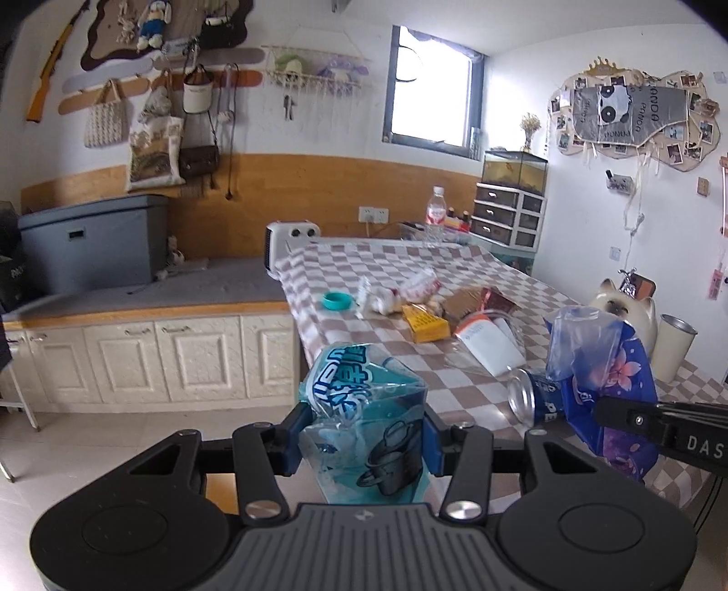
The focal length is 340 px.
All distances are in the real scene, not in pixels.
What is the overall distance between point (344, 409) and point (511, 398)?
24.5 cm

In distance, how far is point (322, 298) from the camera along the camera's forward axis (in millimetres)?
589

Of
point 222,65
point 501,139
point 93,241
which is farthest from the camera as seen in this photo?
point 501,139

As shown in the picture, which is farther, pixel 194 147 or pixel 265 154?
pixel 265 154

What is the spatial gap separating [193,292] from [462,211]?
1.520 m

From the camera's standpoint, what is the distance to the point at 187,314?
3.587ft

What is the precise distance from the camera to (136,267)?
3.770 ft

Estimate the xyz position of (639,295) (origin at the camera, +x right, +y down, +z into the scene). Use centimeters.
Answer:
(53.0, -7.0, 48.6)

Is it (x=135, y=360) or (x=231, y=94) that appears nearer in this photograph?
(x=135, y=360)

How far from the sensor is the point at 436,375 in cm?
38.6

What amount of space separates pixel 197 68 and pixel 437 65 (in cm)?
134.1

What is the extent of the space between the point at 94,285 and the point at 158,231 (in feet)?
1.222

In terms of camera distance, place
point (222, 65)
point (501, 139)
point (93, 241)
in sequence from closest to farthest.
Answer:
point (93, 241)
point (222, 65)
point (501, 139)

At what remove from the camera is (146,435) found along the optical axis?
112.3cm

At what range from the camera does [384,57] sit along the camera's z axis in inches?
53.91

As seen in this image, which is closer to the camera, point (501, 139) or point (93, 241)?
point (93, 241)

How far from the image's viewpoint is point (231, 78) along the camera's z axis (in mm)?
1197

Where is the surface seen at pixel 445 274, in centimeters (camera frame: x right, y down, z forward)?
(20.6, -14.2, 81.8)

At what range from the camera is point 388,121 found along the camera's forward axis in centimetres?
155.7

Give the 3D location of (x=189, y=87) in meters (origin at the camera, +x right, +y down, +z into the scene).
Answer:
(-0.803, -1.132, 1.106)

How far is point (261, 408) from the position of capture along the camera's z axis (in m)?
1.384

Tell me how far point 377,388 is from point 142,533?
98mm

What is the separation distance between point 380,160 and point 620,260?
1.263m
